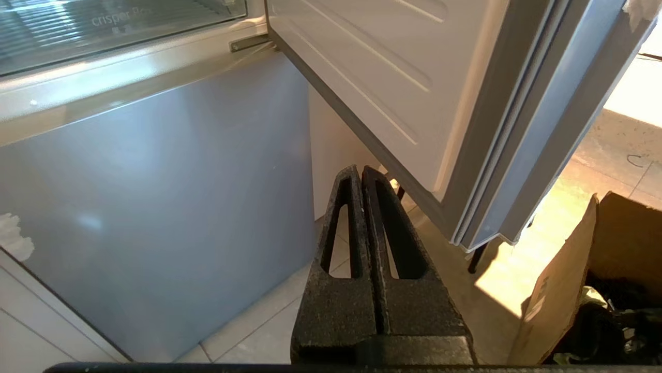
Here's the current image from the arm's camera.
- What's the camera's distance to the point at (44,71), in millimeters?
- 499 mm.
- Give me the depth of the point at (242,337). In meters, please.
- 1.050 m.
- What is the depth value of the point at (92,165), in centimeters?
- 54.3 cm.
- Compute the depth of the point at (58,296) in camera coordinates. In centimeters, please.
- 61.4 cm.
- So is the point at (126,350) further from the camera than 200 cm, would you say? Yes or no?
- No.
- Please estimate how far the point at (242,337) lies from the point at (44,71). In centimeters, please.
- 87.2 cm.
